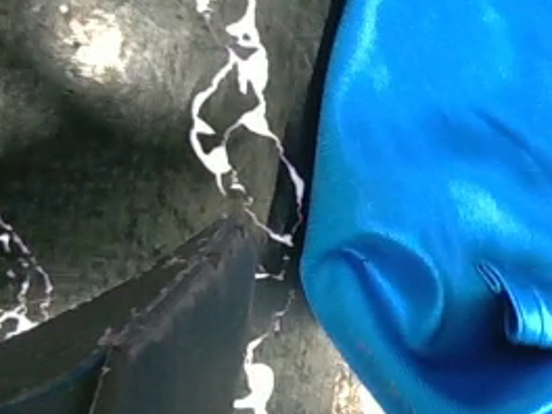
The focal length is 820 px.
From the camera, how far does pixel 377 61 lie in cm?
18.8

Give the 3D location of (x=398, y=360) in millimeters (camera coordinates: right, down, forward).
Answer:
(27, 34, 180)

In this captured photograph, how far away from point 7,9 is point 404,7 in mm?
85

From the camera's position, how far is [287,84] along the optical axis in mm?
184

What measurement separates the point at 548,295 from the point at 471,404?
4.8 cm

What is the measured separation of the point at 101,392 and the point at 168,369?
0.066 feet

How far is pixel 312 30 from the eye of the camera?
0.602 ft

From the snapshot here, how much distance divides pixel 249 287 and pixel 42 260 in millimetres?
46

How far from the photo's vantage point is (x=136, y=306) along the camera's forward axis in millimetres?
105

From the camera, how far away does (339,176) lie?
0.187 meters

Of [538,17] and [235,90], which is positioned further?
[538,17]

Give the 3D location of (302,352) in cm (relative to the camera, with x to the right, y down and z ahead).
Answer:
(0.7, 3.5, 20.2)

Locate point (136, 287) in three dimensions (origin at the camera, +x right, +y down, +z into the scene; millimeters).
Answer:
(-17, 10, 112)

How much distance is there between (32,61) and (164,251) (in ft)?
0.155

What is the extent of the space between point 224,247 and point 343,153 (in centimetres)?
6.2

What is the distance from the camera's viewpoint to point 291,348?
200mm

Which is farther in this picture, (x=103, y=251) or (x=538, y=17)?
(x=538, y=17)

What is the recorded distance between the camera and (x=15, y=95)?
0.531 ft

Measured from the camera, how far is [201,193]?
0.596 feet

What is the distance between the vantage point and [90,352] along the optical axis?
9.0 centimetres
